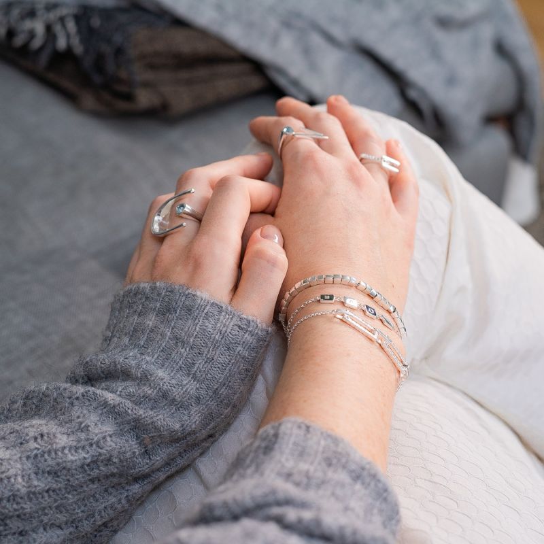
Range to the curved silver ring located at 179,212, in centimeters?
51.1 centimeters
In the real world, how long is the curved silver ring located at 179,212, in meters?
0.033 meters
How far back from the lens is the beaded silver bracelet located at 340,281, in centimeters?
47.7 centimeters
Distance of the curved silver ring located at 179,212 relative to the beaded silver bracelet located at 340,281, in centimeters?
10.0 centimeters
